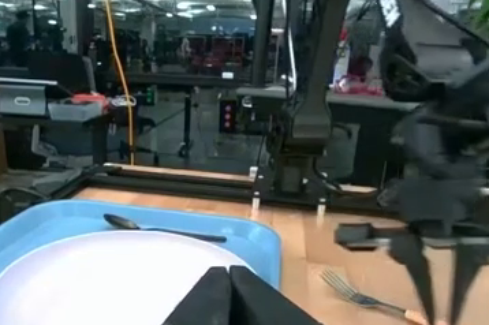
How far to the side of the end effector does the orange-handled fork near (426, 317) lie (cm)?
Right: 21.0 centimetres.
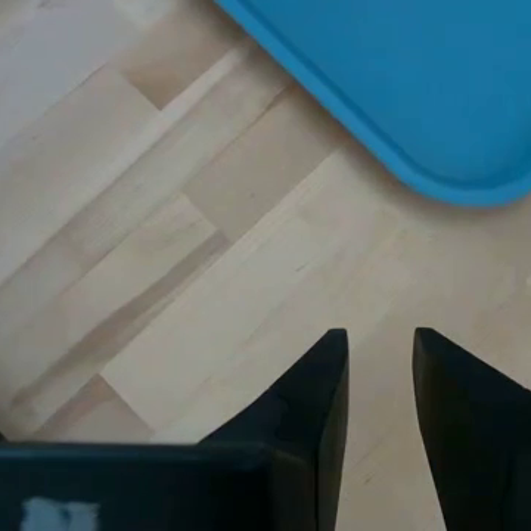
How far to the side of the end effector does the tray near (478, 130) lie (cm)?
Right: 8.2 centimetres.
